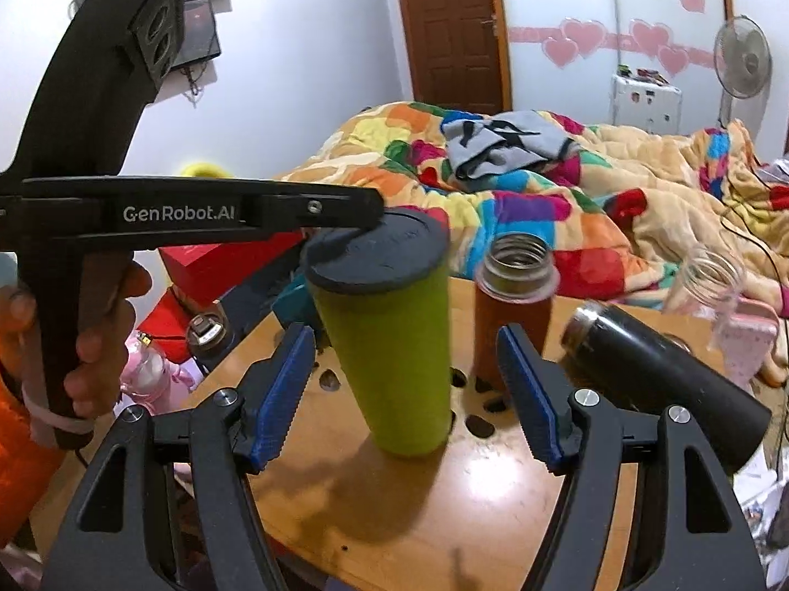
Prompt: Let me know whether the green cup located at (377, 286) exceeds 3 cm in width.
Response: yes

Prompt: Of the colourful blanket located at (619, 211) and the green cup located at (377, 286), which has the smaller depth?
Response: the green cup

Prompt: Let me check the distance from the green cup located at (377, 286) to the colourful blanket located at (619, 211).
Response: around 615 mm

